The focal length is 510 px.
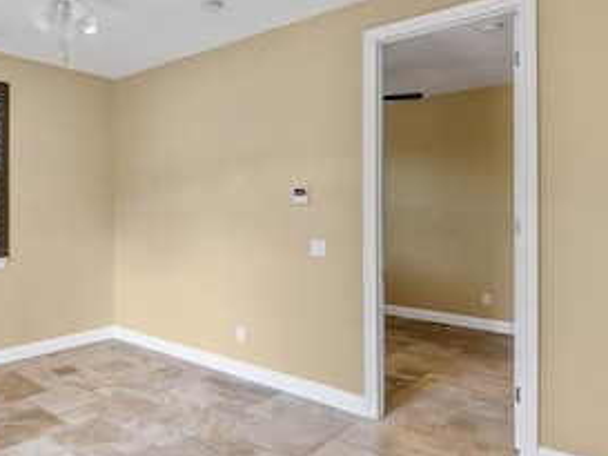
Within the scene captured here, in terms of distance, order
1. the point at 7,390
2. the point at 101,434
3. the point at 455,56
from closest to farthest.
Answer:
the point at 101,434 < the point at 7,390 < the point at 455,56

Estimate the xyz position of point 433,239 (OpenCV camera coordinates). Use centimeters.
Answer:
(144, 11, 688)

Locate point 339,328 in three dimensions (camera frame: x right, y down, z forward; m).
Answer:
(0.19, 0.70, 3.85)

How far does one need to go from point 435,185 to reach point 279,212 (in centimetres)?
328

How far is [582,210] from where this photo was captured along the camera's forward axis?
10.0 feet

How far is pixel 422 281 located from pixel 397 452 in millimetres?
3857

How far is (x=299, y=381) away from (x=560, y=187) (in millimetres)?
2142

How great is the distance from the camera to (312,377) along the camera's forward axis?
13.0 feet

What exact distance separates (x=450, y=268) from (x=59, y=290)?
14.9 feet

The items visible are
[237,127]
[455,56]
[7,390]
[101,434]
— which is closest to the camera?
[101,434]

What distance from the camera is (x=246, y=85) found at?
4223 mm

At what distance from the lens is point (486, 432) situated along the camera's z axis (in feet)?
11.9

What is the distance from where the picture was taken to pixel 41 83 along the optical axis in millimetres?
4392

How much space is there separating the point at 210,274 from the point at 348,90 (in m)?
1.94

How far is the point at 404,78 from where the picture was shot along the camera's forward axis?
19.4 ft

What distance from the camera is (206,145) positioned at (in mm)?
4488

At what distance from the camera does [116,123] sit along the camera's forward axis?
512 cm

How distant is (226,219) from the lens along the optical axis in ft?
14.5

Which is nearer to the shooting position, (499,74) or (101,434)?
(101,434)

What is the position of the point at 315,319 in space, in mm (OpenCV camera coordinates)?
(19, 665, 3956)

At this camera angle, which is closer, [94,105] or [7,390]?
[7,390]

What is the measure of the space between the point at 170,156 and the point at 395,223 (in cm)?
340
